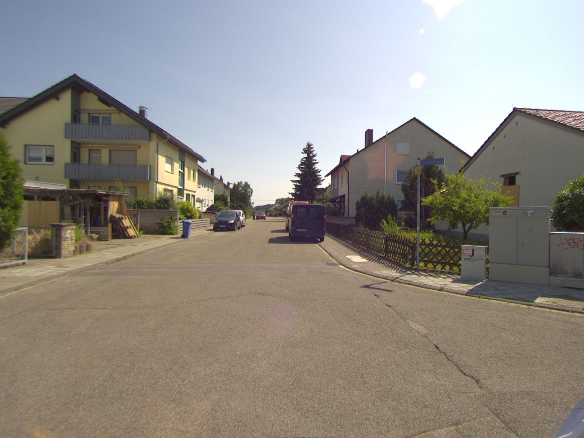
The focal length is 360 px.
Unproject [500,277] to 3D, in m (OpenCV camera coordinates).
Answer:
(4.61, 1.24, 7.84)

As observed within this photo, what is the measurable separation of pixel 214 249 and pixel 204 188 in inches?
1664

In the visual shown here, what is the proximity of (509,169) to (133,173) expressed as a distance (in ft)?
79.0

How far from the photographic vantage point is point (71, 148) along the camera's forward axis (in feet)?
89.8

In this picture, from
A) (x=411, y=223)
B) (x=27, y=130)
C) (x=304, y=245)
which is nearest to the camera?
(x=304, y=245)

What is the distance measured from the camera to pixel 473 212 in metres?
11.1

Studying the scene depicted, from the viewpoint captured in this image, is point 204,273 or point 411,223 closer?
point 204,273

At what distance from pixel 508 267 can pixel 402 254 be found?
9.78 feet

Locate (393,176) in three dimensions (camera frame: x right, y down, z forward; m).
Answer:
(9.51, -3.80, 33.43)

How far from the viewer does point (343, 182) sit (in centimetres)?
3773

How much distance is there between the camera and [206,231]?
26.2 meters

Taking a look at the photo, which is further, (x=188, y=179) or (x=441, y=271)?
(x=188, y=179)

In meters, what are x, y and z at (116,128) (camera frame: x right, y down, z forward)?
(-12.70, -6.33, 26.77)

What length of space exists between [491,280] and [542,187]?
932cm

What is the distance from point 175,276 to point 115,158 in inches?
944

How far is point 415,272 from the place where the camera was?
8.78 metres

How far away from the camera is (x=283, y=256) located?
12.3m

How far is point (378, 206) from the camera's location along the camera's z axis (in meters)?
24.1

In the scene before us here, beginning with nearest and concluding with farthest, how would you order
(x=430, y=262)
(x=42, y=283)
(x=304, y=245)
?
(x=42, y=283)
(x=430, y=262)
(x=304, y=245)

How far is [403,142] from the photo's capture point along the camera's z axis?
110ft

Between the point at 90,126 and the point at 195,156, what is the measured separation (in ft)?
38.6

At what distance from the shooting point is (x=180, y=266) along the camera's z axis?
9.82 metres

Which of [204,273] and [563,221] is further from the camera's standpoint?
[563,221]
